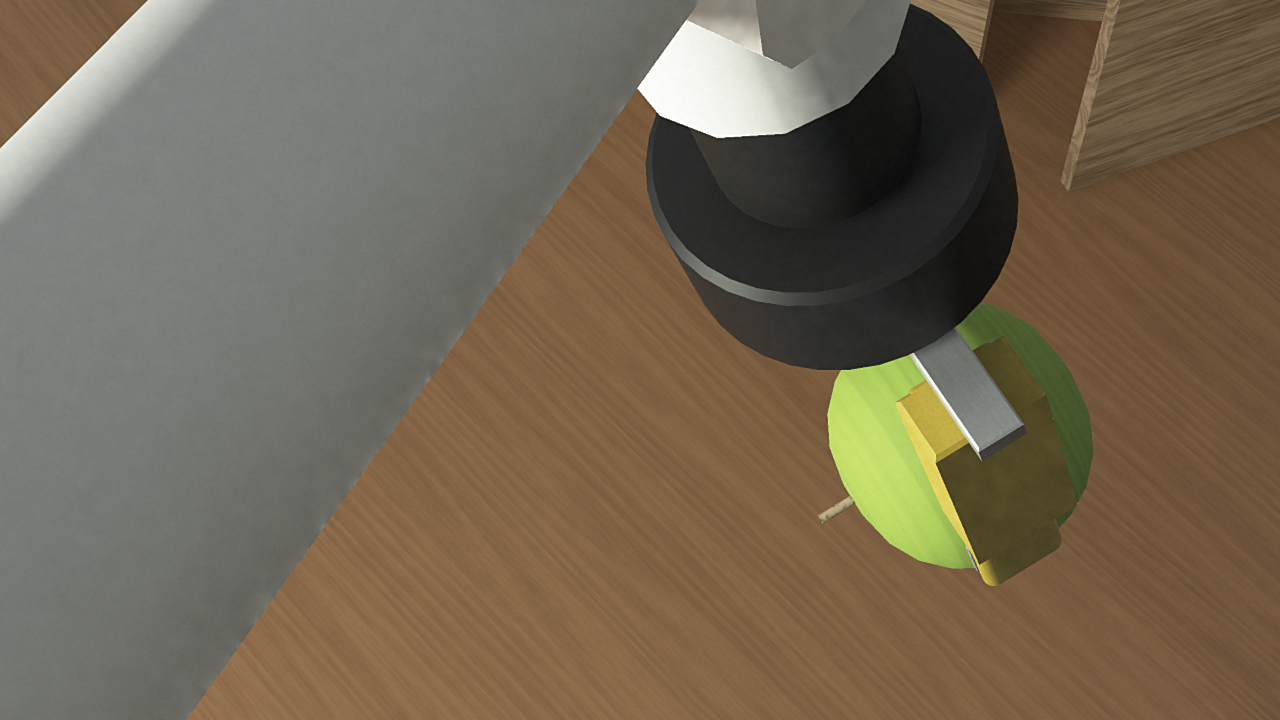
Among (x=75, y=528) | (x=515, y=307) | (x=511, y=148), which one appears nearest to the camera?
(x=75, y=528)

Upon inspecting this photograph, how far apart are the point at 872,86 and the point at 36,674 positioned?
0.748 ft

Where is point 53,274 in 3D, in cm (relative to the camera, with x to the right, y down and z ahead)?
(-5.7, -0.8, 20.9)

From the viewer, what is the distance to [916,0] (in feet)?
5.853

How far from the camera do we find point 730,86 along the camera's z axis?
0.358m

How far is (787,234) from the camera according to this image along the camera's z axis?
1.371 feet

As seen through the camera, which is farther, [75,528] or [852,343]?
[852,343]

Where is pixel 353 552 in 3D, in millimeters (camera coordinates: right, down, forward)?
(-219, 147, 1638)

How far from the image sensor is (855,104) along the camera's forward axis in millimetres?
383

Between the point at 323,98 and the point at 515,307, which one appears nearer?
the point at 323,98

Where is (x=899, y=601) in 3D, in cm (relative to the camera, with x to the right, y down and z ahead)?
(19.6, 18.2, 161.6)

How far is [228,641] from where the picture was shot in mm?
220

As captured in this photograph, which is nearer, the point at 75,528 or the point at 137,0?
the point at 75,528

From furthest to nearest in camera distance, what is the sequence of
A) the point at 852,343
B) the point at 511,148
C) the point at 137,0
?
the point at 137,0 → the point at 852,343 → the point at 511,148

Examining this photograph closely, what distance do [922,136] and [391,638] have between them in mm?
1229

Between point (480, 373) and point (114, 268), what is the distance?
1524 mm

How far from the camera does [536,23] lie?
0.254 metres

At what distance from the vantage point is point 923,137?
418 mm

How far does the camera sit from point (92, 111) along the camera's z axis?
8.91 inches

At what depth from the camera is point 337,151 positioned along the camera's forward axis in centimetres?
22.9

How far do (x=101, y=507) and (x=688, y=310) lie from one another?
157.2 centimetres

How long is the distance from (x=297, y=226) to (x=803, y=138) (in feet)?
0.579

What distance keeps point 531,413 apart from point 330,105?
1.482 m
